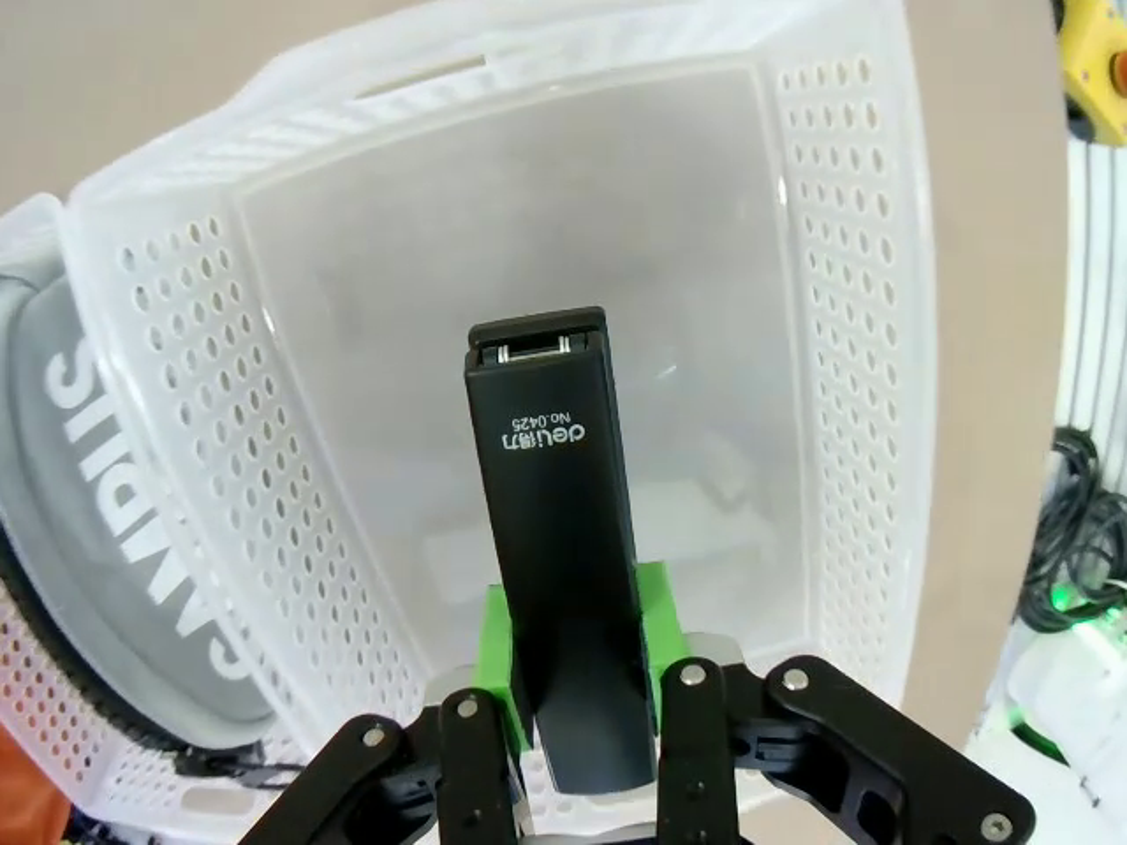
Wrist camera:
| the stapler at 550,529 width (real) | 2.9cm |
